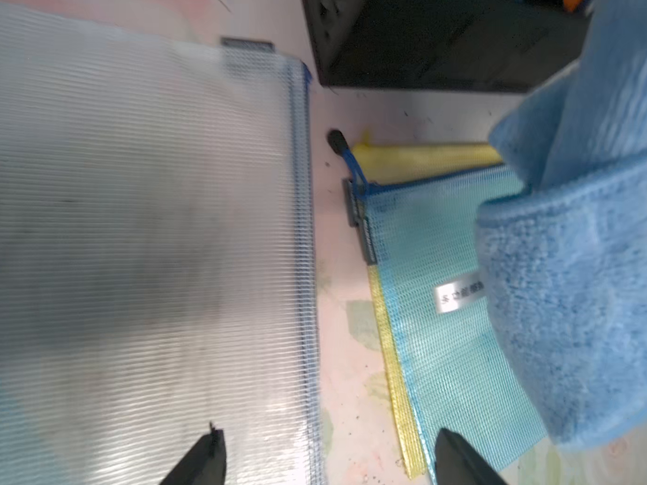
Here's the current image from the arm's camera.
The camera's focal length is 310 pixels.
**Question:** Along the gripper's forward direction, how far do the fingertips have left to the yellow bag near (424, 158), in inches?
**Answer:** In the pointing direction, the distance still to close between the jaws and the yellow bag near (424, 158) is 8.2 inches.

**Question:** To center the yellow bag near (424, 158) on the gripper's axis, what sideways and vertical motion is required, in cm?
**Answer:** Aligning the claw with the yellow bag near (424, 158) in the tool frame takes 8.0 centimeters right and 3.8 centimeters up.

